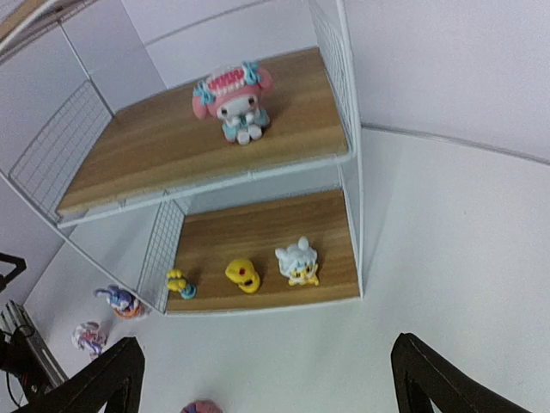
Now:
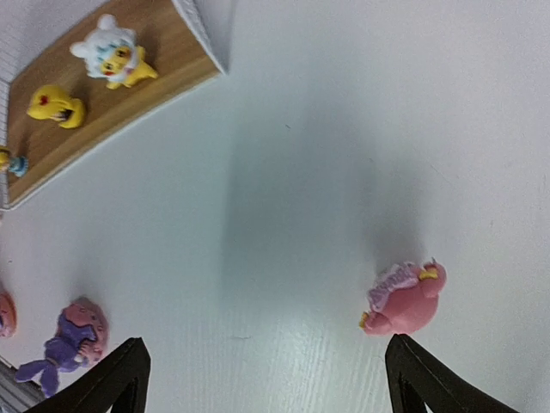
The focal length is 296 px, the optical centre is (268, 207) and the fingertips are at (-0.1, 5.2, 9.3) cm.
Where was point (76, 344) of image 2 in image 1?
out of view
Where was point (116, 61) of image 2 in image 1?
[303, 273]
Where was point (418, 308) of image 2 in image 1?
out of view
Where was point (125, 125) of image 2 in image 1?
[287, 306]
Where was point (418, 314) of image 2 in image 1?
out of view
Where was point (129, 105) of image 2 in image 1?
[294, 295]
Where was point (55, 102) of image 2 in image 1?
[247, 274]
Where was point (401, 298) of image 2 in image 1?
out of view
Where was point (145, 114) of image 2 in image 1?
[303, 305]
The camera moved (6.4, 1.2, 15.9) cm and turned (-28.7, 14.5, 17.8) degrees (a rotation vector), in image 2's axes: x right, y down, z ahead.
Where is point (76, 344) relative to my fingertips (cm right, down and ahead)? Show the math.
Match in image 1: out of view, so can't triangulate
Estimated depth ≈ 20.3 cm
Right of the camera ≈ -16.9 cm
Down from the camera ≈ 12.1 cm
From the fingertips = (right, down, depth) - fingertips = (-16.9, 12.1, 20.3) - (-0.1, 5.2, 9.3) = (-16.8, 6.9, 11.0) cm
Would the fingertips close on that exact spot? no
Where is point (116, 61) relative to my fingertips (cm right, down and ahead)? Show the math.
Match in image 1: (303, 273)
Lens distortion: too large to triangulate
Estimated depth ≈ 18.4 cm
Right of the camera ≈ -11.5 cm
Down from the camera ≈ -10.9 cm
From the fingertips = (right, down, depth) - fingertips = (-11.5, -10.9, 18.4) - (-0.1, 5.2, 9.3) = (-11.4, -16.1, 9.1) cm
Would the fingertips close on that exact spot? no
